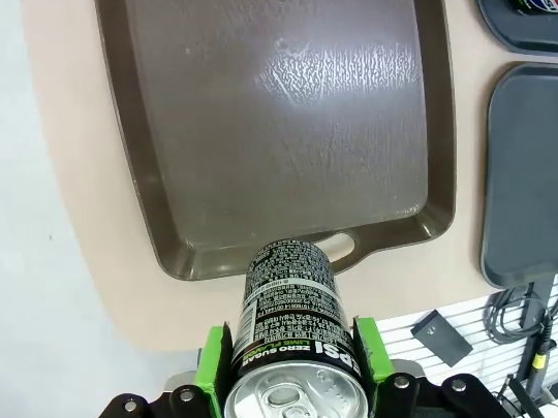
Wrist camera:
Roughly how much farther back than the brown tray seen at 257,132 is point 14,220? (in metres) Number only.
0.807
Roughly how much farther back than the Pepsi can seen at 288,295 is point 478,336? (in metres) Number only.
0.507
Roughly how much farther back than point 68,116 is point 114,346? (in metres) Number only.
1.053
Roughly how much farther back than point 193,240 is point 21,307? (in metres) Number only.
0.902
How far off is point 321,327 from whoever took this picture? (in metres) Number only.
0.118
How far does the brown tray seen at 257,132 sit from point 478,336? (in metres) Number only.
0.616
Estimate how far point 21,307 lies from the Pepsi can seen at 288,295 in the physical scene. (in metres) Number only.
1.598
